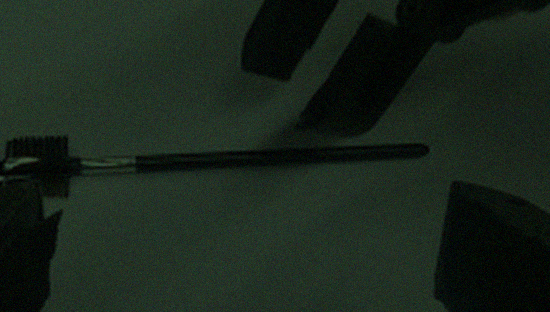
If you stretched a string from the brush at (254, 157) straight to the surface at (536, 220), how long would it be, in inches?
5.3
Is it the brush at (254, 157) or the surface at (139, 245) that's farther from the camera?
brush at (254, 157)
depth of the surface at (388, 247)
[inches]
8.0
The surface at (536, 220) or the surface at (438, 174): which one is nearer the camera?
surface at (536, 220)
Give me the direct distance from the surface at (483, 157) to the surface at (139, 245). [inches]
5.7
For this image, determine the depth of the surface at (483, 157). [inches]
9.4
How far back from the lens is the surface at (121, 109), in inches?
8.7
